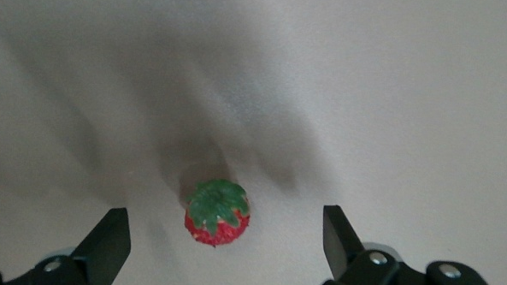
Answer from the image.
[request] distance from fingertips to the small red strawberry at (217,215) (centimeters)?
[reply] About 1.8 centimeters.
